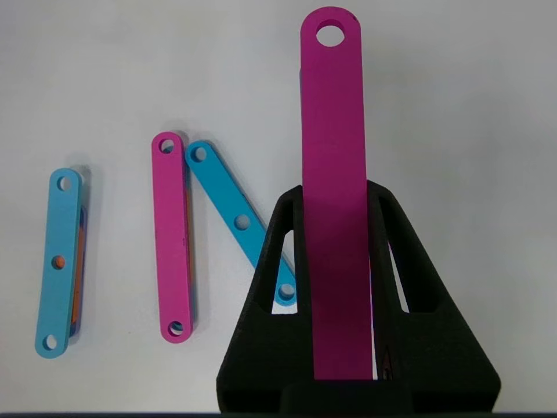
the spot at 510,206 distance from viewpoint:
21.7 cm.
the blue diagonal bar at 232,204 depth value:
23.4 cm.
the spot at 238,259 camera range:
24.0 cm.
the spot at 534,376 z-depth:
20.8 cm.
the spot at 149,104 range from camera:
25.5 cm.
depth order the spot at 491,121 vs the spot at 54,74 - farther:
The spot at 54,74.
